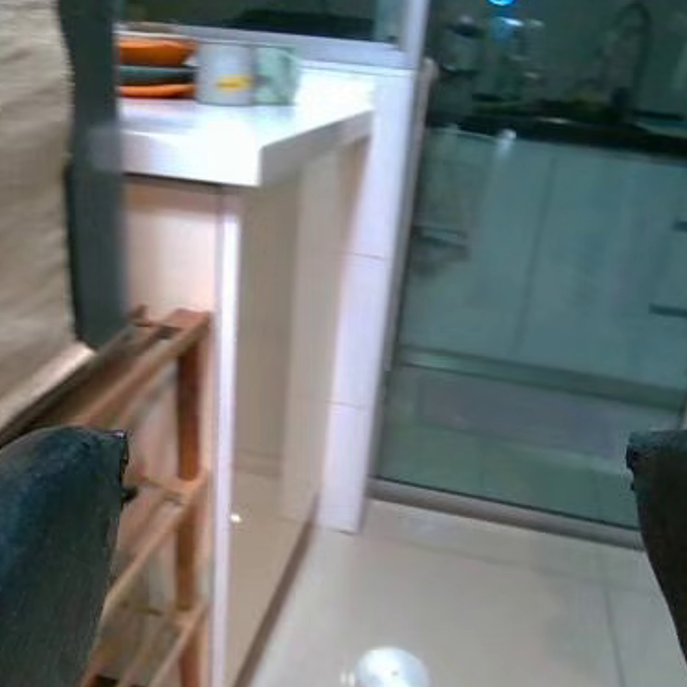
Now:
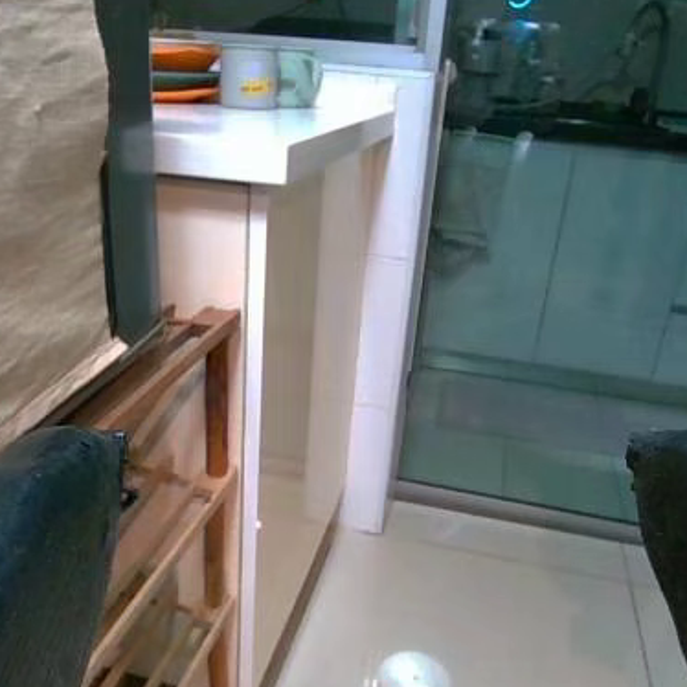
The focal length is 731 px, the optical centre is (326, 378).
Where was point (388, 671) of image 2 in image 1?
[366, 666]
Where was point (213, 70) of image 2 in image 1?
[189, 65]
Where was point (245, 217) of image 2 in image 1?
[217, 218]
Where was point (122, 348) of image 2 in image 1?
[87, 353]
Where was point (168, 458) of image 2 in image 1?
[139, 461]
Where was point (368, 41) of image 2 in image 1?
[347, 38]
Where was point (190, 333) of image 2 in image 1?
[160, 335]
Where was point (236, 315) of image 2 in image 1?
[207, 317]
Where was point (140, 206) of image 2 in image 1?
[106, 208]
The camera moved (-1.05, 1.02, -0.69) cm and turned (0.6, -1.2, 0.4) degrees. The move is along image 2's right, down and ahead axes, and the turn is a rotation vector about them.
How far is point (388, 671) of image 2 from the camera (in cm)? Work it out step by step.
In image 1: (366, 666)
Lens distortion: small
With the camera's turn undone = (366, 666) rotated by (-0.6, 1.2, -0.4) degrees = (384, 675)
Shift in x = 384 - 388 = -4 px, too small to triangulate
Depth ≈ 104.8 cm
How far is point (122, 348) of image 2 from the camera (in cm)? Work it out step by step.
In image 1: (87, 353)
Lens distortion: small
With the camera's turn undone = (87, 353) rotated by (-0.6, 1.2, -0.4) degrees = (104, 362)
Shift in x = 104 - 122 = -18 px
Pixels from centre = 104 - 326 = -222 px
Depth = (focal length · move right - pixels from centre · move ahead) / shift = (731 · (-1.05) - (-222) · (-0.69)) / (-18) = (-767.55 - 153.18) / (-18) = -920.73 / (-18) = 51.2 cm
